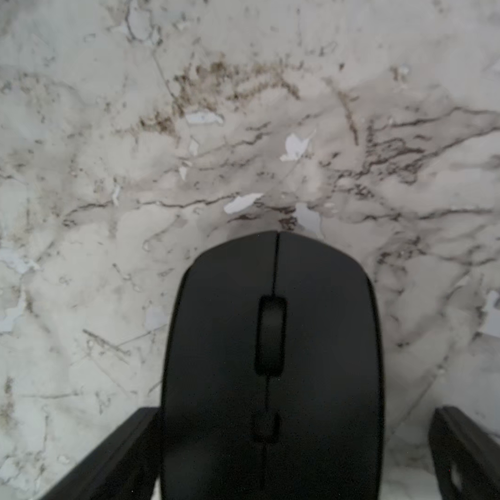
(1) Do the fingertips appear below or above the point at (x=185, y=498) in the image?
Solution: Above
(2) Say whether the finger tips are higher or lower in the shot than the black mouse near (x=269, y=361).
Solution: Lower
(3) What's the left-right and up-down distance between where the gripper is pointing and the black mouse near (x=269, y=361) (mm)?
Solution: Left 10 millimetres / up 30 millimetres
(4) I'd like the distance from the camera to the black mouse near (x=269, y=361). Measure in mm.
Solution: Roughly 78 millimetres
